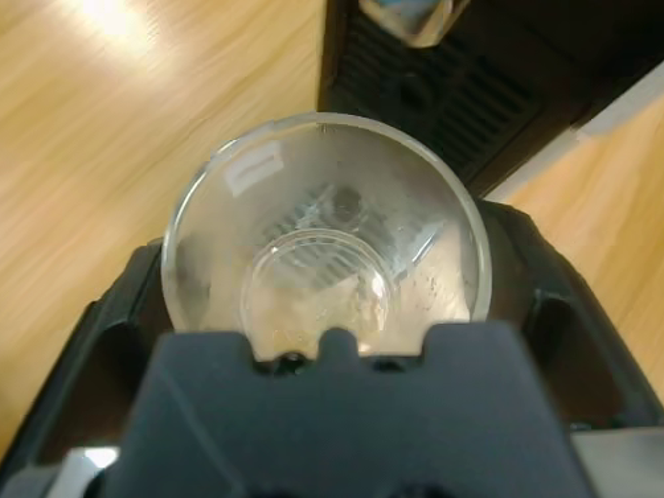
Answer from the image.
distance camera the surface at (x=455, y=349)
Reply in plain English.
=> 2.1 in, roughly.
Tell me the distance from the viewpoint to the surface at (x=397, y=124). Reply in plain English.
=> About 6.1 in.
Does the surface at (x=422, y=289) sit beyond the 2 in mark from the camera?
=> Yes
